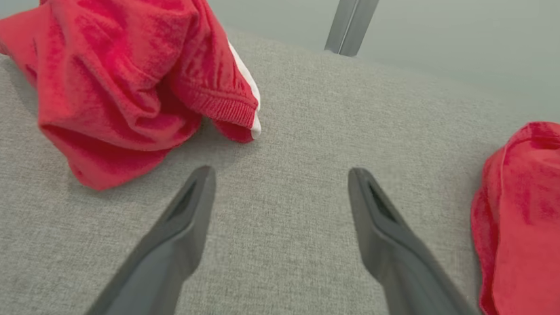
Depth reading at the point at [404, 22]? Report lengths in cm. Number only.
66.7
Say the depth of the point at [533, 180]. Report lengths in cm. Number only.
24.2
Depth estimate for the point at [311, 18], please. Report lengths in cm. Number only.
67.3
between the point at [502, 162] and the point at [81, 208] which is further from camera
point at [502, 162]
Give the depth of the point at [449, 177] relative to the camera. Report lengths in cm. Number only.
26.2
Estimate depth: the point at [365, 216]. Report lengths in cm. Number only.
8.7
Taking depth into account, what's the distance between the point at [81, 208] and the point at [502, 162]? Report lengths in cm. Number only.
28.0
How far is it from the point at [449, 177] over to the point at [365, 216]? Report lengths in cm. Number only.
20.7
